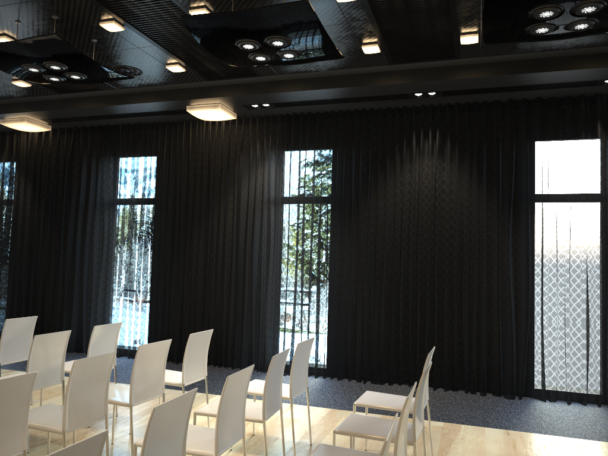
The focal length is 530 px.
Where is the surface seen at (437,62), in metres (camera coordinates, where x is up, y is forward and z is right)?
(1.78, 5.65, 1.43)

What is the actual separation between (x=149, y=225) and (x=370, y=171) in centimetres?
332

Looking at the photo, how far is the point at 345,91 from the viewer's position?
6.22 meters

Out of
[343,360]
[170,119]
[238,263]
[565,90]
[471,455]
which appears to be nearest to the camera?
[471,455]

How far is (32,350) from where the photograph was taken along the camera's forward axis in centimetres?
401

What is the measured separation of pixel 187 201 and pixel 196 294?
1315mm

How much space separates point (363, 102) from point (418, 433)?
14.6 feet

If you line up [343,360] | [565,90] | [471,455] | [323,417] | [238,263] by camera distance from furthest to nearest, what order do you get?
[238,263] > [343,360] > [565,90] > [323,417] > [471,455]

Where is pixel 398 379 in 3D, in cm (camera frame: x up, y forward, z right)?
(-184, 640, 115)

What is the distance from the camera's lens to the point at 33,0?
179 inches

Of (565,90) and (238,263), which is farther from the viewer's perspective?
(238,263)

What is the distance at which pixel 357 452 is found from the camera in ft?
9.35

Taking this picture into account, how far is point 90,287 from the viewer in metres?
7.86

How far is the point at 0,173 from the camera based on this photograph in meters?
8.65

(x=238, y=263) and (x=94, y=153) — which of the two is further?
(x=94, y=153)

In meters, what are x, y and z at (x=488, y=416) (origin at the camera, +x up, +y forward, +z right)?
(-1.89, 5.28, 1.85)

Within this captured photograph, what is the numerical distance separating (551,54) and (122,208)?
5.95 m

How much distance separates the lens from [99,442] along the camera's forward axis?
6.06 feet

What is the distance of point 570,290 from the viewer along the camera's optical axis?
5.95 meters

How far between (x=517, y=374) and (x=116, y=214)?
19.4ft

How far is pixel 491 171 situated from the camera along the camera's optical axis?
248 inches

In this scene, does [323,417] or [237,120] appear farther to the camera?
[237,120]

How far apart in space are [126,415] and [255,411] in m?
1.97
